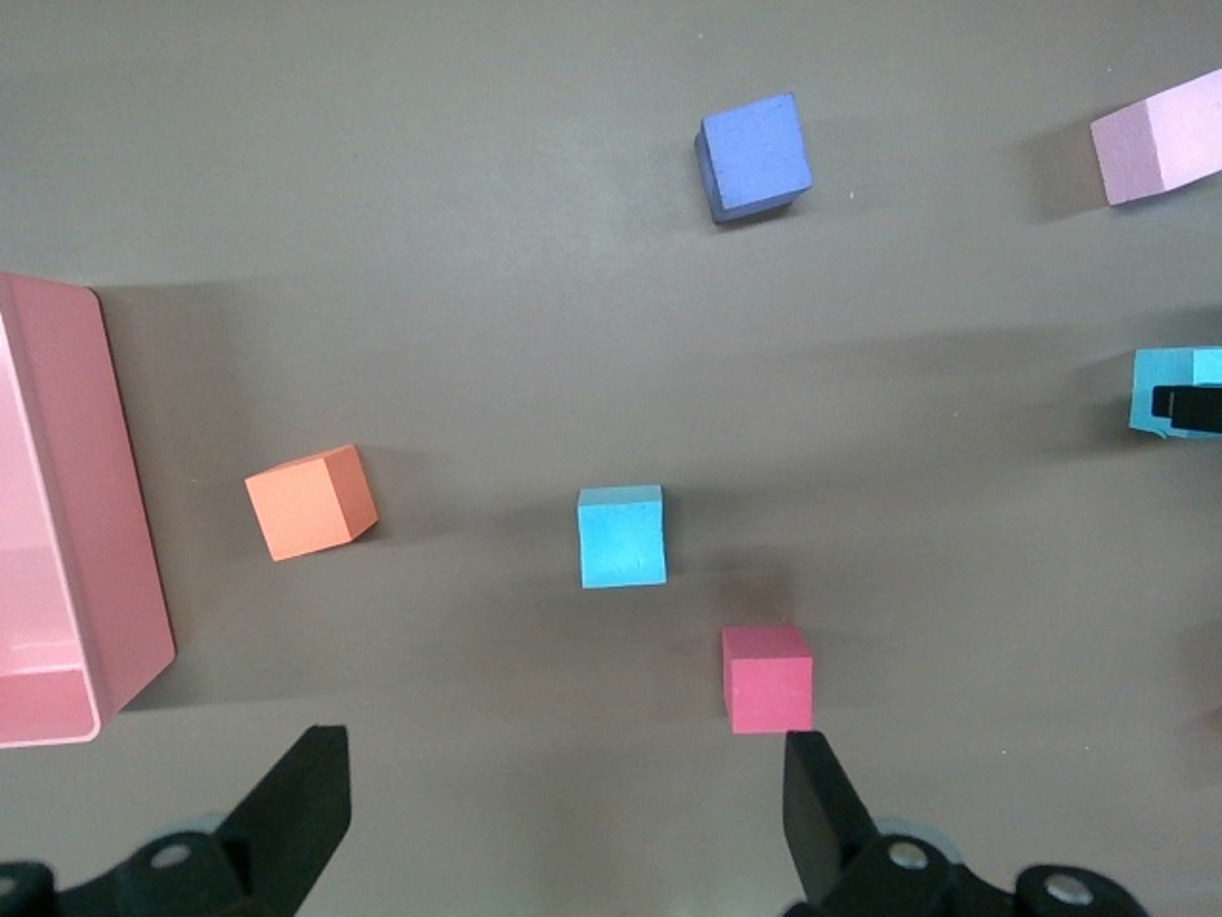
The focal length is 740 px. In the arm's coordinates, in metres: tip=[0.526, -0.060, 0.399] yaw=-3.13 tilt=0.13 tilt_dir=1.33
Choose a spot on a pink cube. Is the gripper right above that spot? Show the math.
Pink cube: pixel (766, 660)
Where the gripper would land: (620, 435)
Error right in the picture: about 0.103 m
Error up in the picture: about -0.150 m
Picture right, in the arm's axes = (cos(yaw), sin(yaw)) = (cos(-3.13), sin(-3.13)) = (-1.000, -0.012)
Picture up, in the arm's axes = (-sin(yaw), cos(yaw)) = (0.012, -1.000)
Move = error right * picture right + error up * picture up = 0.103 * (-1.000, -0.012) + (-0.150) * (0.012, -1.000) = (-0.105, 0.149) m
Goal = tip + move = (0.526, -0.060) + (-0.105, 0.149) = (0.421, 0.089) m
Length of the move = sqrt((-0.105)^2 + 0.149^2) = 0.182 m
Lined up (within 0.02 m)? 0.182 >= 0.02, so no
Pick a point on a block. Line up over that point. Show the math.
Block: pixel (749, 148)
Where the gripper would land: (620, 435)
Error right in the picture: about 0.086 m
Error up in the picture: about 0.192 m
Picture right, in the arm's axes = (cos(yaw), sin(yaw)) = (cos(-3.13), sin(-3.13)) = (-1.000, -0.012)
Picture up, in the arm's axes = (-sin(yaw), cos(yaw)) = (0.012, -1.000)
Move = error right * picture right + error up * picture up = 0.086 * (-1.000, -0.012) + 0.192 * (0.012, -1.000) = (-0.084, -0.193) m
Goal = tip + move = (0.526, -0.060) + (-0.084, -0.193) = (0.442, -0.253) m
Length of the move = sqrt((-0.084)^2 + (-0.193)^2) = 0.210 m
Already lined up (within 0.02 m)? 0.210 >= 0.02, so no
